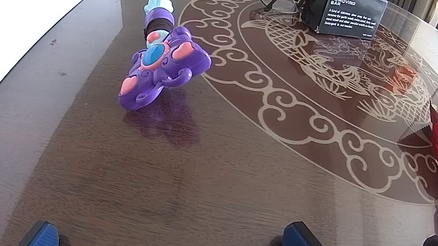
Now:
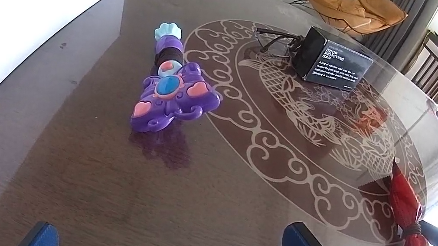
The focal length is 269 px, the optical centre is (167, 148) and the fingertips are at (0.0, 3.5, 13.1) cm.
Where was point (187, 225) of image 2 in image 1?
[189, 206]
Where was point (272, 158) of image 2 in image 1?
[290, 118]
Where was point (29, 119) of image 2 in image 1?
[19, 118]
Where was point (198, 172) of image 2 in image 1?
[201, 143]
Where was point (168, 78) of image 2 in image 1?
[153, 47]
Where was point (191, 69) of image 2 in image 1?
[178, 34]
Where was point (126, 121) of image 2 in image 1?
[116, 101]
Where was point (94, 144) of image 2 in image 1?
[84, 130]
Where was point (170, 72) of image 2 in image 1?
[156, 42]
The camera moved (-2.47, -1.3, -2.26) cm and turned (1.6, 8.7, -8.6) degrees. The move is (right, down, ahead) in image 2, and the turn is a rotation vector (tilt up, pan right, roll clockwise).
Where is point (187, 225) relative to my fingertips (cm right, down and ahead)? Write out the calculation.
Same point in image 1: (189, 206)
Lens distortion: small
Corrected for the turn = (189, 206) rotated by (-1.6, -8.7, 8.6) degrees = (139, 214)
Parallax in x = 139 - 187 = -48 px
Pixels from centre = 139 - 167 = -28 px
Depth = (focal length * move right - pixels from centre * move ahead) / parallax = (269 * (-2.47) - (-28) * (-2.26)) / (-48) = (-664.43 - 63.28) / (-48) = -727.71 / (-48) = 15.2 cm
Right of the camera ≈ 1.1 cm
Down from the camera ≈ 4.5 cm
From the fingertips = (right, down, depth) - fingertips = (1.1, 4.5, 15.2) - (0.0, 3.5, 13.1) = (1.1, 1.0, 2.1) cm
Would the fingertips close on that exact spot? no
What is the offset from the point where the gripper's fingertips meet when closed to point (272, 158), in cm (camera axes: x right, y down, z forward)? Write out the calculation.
Same point in image 1: (290, 118)
Lens distortion: too large to triangulate
Depth by eye ≈ 19.9 cm
Right of the camera ≈ 8.2 cm
Down from the camera ≈ 0.8 cm
From the fingertips = (right, down, depth) - fingertips = (8.2, 0.8, 19.9) - (0.0, 3.5, 13.1) = (8.2, -2.7, 6.8) cm
Would the fingertips close on that exact spot? no
